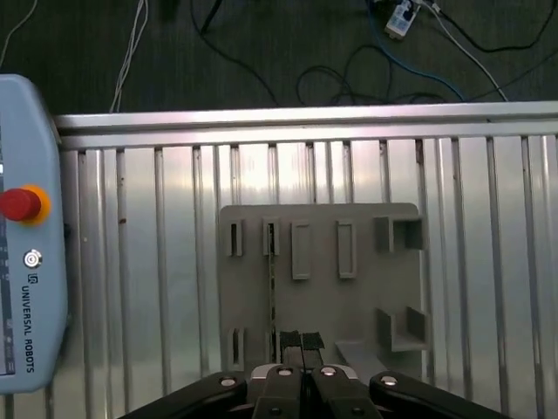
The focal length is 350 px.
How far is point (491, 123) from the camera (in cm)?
37.5
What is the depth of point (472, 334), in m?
0.37
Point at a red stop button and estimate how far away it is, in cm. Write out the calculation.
Position in the image: (20, 204)
Edge pixels: (20, 188), (20, 220)
Apparent size = 220 - 188 = 32 px
Real size: about 2.7 cm
Depth = focal length * real size / apparent size = 350 * 2.7 / 32 = 29.5 cm
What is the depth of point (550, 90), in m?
1.27
